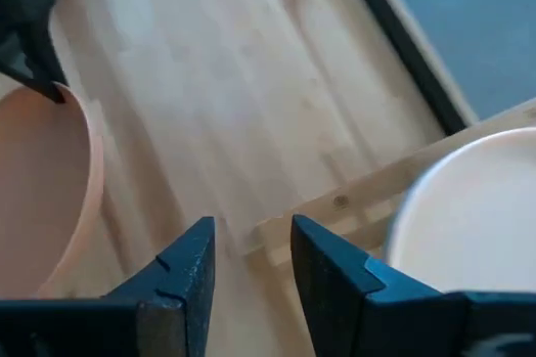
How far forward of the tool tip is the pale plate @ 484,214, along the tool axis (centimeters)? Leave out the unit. 8
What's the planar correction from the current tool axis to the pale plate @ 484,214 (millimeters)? 140 to the right / 34 down
